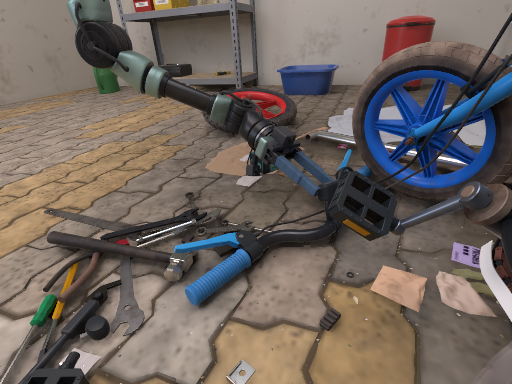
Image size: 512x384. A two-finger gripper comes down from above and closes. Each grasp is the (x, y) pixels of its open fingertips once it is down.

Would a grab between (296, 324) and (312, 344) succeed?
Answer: No

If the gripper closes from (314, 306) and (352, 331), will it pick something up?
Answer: Yes

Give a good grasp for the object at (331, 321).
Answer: [[318, 312], [342, 330]]

